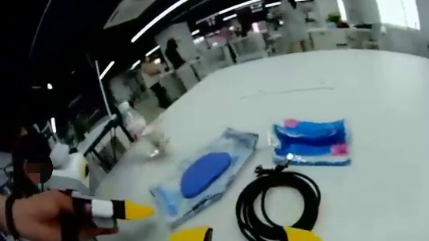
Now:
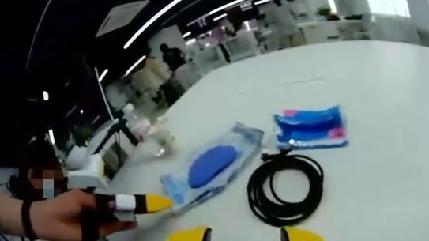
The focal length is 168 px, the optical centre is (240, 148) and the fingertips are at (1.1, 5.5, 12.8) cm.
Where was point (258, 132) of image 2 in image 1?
[254, 136]
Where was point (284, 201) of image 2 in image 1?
[274, 223]
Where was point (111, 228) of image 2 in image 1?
[91, 232]
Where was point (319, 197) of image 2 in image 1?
[314, 219]
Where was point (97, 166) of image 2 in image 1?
[78, 166]
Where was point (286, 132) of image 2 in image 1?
[285, 144]
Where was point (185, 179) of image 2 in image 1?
[176, 189]
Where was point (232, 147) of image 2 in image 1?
[227, 154]
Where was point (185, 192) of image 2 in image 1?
[178, 202]
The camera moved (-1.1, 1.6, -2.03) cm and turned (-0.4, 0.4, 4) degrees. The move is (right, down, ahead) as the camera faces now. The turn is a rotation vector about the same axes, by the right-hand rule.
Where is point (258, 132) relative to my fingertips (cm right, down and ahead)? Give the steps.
In image 1: (254, 136)
Lens distortion: small
With the camera's turn undone = (254, 136) rotated by (0.4, -0.4, -4) degrees = (252, 134)
Disparity in x = 252 - 258 = -6 px, too small to triangulate
Depth ~ 32.1 cm
Right of the camera = (x - centre x) * depth / focal length = (258 - 240) * 32.1 / 168 = 3.4 cm
Down from the camera = (y - centre y) * depth / focal length = (132 - 148) * 32.1 / 168 = -3.1 cm
From the fingertips = (right, down, depth) - fingertips = (3.4, -3.1, 32.1) - (1.1, 5.5, 12.8) = (2.3, -8.6, 19.3) cm
Between the fingers? no
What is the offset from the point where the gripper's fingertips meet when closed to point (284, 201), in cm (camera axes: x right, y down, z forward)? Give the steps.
In image 1: (274, 223)
Lens distortion: too large to triangulate
Depth ~ 20.2 cm
Right of the camera ~ 5.5 cm
Down from the camera ~ 6.9 cm
From the fingertips = (right, down, depth) - fingertips = (5.5, 6.9, 20.2) - (1.1, 5.5, 12.8) = (4.4, 1.4, 7.4) cm
Between the fingers? no
